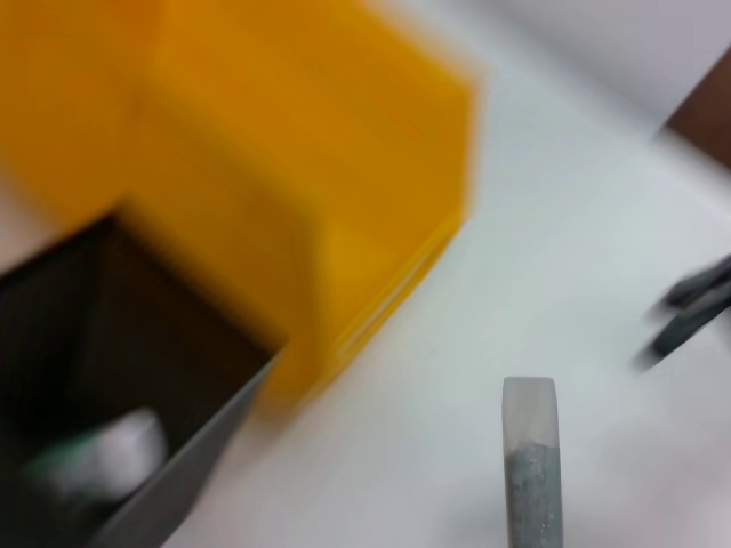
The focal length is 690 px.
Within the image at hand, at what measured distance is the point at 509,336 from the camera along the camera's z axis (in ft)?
1.460

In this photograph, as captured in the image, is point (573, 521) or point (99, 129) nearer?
point (99, 129)

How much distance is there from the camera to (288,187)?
10.05 inches

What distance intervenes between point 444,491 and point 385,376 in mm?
69

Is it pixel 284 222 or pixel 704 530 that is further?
pixel 704 530

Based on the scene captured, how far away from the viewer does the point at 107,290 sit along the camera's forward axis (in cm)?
24.1

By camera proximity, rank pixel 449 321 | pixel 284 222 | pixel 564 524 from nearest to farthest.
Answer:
pixel 284 222 < pixel 564 524 < pixel 449 321

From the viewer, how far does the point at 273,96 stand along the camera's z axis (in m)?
0.390

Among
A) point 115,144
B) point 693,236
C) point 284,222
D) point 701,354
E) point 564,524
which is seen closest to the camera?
point 284,222

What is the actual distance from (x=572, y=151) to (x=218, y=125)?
1.521 ft

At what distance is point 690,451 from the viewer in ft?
1.440

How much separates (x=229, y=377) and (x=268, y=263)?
5.7 centimetres

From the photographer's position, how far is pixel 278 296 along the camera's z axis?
0.275 m

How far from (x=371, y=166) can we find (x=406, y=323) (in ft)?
0.321

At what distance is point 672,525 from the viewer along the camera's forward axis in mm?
391

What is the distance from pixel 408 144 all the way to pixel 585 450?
203 mm

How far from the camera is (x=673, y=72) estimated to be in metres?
0.676

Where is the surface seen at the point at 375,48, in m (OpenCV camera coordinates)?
(0.009, -0.116, 0.354)

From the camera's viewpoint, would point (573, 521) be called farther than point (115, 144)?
Yes

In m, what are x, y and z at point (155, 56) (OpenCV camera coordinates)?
(-0.117, -0.129, 0.409)

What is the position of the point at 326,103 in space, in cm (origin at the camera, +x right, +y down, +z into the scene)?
(-1.7, -9.4, 37.6)

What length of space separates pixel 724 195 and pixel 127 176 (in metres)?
0.639

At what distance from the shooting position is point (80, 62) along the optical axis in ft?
0.875
